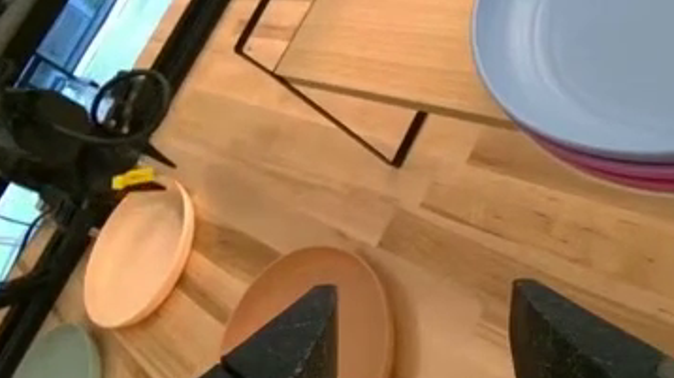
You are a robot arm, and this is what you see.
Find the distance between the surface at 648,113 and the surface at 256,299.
Approx. 42.7 centimeters.
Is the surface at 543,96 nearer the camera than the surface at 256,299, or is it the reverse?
The surface at 543,96.
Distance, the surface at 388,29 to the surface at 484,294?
Approx. 19.5 centimeters.
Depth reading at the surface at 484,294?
Approx. 42.9 centimeters.
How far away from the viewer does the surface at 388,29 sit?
Approx. 38.6 centimeters.
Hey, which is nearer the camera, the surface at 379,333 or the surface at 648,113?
The surface at 648,113.
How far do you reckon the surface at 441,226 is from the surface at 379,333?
Approx. 9.7 centimeters.
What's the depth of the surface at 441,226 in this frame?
Approx. 47.9 centimeters.
